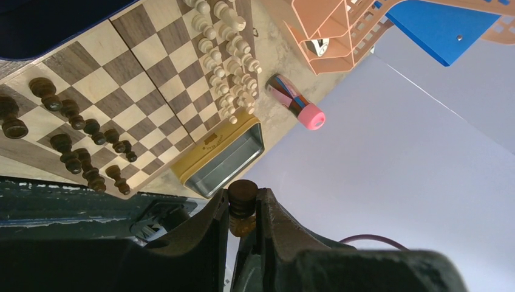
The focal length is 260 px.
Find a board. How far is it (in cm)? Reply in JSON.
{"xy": [163, 36], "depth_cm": 25.1}
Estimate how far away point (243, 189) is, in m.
0.139
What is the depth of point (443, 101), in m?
0.810
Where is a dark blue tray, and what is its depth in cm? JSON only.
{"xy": [40, 22], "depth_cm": 17.0}
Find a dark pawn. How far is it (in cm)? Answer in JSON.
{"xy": [59, 141], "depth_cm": 24.8}
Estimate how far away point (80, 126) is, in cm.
22.5
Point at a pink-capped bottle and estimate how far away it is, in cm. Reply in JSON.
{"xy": [310, 115], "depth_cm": 47.8}
